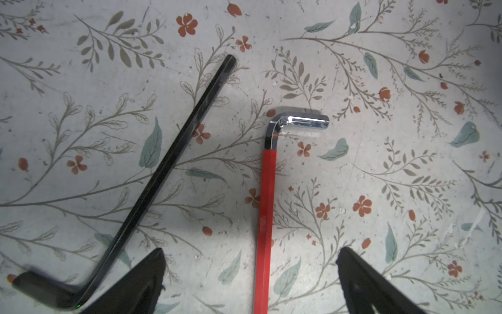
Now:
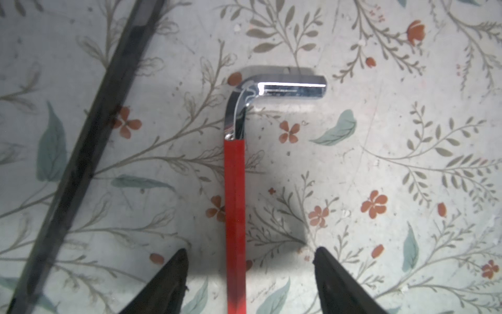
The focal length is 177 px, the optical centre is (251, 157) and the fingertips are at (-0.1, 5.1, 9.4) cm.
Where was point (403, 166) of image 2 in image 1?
[381, 179]
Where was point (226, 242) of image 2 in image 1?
[257, 223]
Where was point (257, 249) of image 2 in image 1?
[278, 231]
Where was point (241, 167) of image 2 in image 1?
[273, 169]
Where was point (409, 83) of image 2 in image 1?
[382, 124]
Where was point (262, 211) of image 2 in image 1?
[283, 203]
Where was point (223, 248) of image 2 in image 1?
[254, 227]
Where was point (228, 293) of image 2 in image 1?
[256, 264]
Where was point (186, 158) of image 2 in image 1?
[235, 160]
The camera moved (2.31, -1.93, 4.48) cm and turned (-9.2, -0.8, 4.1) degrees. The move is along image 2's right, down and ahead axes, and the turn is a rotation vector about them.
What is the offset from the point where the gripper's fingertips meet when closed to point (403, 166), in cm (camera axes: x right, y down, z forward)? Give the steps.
In image 1: (381, 179)
Lens distortion: small
With the camera's turn undone = (381, 179) rotated by (9.2, 0.8, -4.1) degrees = (385, 141)
Disparity in y = 141 - 166 = -25 px
Pixels from centre = 141 - 157 = -16 px
Depth = (focal length * move down - pixels from centre * move ahead) / disparity = (177 * (-1.93) - (-16) * 4.48) / (-25) = (-341.61 - (-71.68)) / (-25) = -269.93 / (-25) = 10.8 cm
Right of the camera = (x - centre x) * depth / focal length = (403 - 251) * 10.8 / 177 = 9.3 cm
Down from the camera = (y - centre y) * depth / focal length = (166 - 157) * 10.8 / 177 = 0.5 cm
Offset = (right, down, depth) - fingertips = (9.3, 0.5, 10.8) - (-0.1, 5.1, 9.4) = (9.4, -4.6, 1.4) cm
Between the fingers? no
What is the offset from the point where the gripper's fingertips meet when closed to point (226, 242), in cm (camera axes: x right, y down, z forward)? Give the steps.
In image 1: (257, 223)
Lens distortion: small
With the camera's turn undone = (257, 223) rotated by (9.2, 0.8, -4.1) degrees = (263, 192)
Disparity in y = 192 - 242 = -50 px
Pixels from centre = 192 - 157 = 35 px
Depth = (focal length * move down - pixels from centre * move ahead) / disparity = (177 * (-1.93) - 35 * 4.48) / (-50) = (-341.61 - 156.8) / (-50) = -498.41 / (-50) = 10.0 cm
Right of the camera ≈ -1.4 cm
Down from the camera ≈ 4.5 cm
Offset = (right, down, depth) - fingertips = (-1.4, 4.5, 10.0) - (-0.1, 5.1, 9.4) = (-1.3, -0.6, 0.6) cm
Between the fingers? maybe
